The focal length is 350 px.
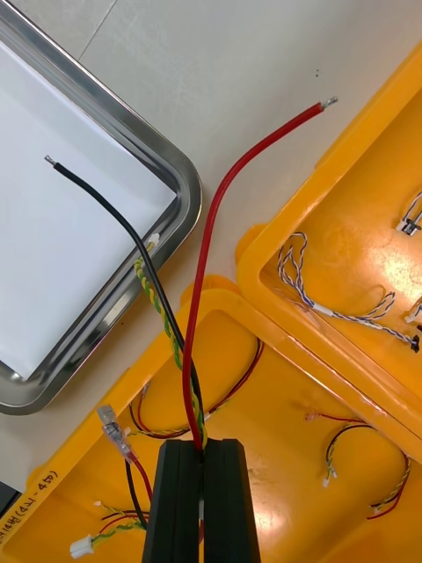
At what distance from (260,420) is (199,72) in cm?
30.3

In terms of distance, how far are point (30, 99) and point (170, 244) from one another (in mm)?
147

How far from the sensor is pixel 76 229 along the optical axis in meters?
0.276

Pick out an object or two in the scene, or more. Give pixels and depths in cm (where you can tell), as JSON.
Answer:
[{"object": "cable", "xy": [205, 255]}, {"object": "metal tray", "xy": [181, 189], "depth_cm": 25.8}]

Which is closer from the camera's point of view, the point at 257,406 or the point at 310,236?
the point at 310,236

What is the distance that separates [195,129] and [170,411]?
0.247 meters

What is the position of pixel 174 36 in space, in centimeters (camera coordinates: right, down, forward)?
(-2.1, -17.4, 24.5)

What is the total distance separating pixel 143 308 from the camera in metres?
0.300

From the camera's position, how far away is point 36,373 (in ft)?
0.996

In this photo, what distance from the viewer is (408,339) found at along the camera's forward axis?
0.307m

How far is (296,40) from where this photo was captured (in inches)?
9.77

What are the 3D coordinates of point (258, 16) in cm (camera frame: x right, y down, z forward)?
(3.9, -18.8, 24.3)

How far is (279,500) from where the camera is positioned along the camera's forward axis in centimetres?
35.9

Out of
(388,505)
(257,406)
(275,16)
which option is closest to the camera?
(275,16)

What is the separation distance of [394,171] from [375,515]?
353mm

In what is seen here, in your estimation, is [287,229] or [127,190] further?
[127,190]

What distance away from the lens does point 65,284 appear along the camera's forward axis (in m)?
0.288

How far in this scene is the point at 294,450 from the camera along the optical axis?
34.3cm
